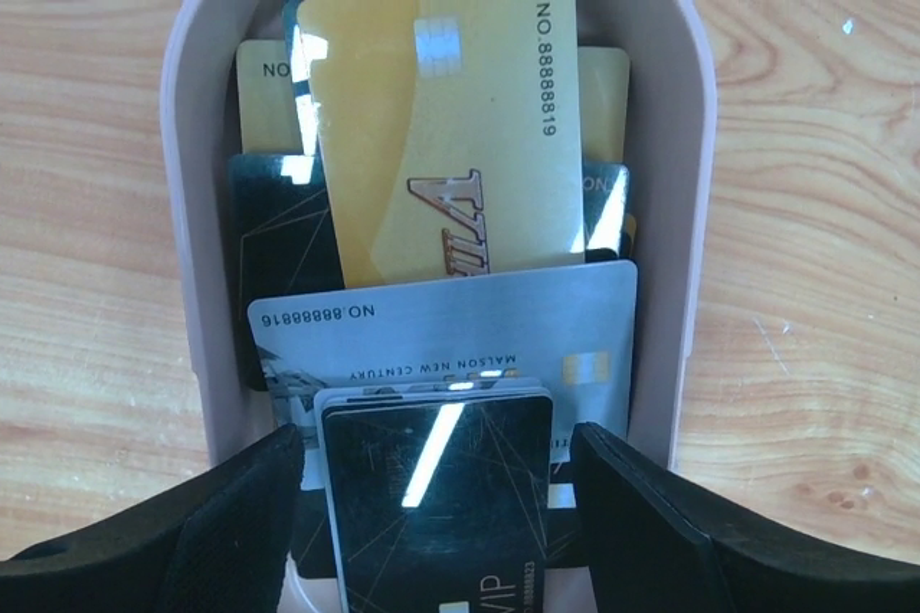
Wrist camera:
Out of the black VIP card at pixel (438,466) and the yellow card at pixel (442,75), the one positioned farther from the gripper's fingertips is the yellow card.
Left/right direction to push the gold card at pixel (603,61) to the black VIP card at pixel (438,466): left.
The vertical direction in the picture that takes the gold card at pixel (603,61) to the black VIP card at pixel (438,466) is down.
